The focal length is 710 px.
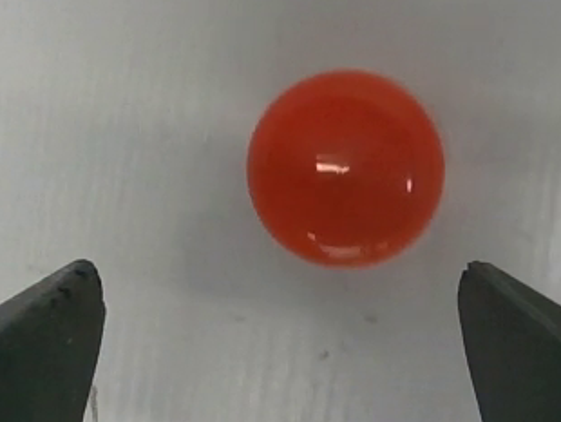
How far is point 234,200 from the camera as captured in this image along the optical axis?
0.642ft

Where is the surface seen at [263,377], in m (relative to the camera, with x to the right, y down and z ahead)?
(-0.005, 0.047, 0.199)

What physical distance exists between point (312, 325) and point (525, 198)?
0.066 m

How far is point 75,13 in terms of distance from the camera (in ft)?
0.654

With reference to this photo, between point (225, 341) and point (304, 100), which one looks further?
point (225, 341)

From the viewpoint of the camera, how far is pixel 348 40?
18.6 centimetres

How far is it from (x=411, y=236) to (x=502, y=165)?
0.106ft

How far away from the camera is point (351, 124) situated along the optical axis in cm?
16.8

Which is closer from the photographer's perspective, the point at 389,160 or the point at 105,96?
the point at 389,160

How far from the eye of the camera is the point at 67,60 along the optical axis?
201 mm

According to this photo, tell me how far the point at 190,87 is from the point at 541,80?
0.306 feet

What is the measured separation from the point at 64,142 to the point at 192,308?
0.061 metres

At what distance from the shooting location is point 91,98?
0.201 meters

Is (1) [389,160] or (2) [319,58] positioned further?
(2) [319,58]

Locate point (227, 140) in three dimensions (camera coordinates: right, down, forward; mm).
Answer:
(-15, -20, 195)

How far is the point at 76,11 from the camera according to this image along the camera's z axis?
7.84 inches

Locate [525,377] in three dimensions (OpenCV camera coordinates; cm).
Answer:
(3.9, 2.7, 11.2)

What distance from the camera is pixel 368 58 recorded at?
0.186m

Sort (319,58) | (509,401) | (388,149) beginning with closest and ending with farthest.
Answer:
1. (509,401)
2. (388,149)
3. (319,58)

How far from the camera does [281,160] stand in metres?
0.172

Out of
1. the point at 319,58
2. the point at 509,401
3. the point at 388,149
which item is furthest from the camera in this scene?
the point at 319,58

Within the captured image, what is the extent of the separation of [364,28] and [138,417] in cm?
12.8

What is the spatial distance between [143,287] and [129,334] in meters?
0.015
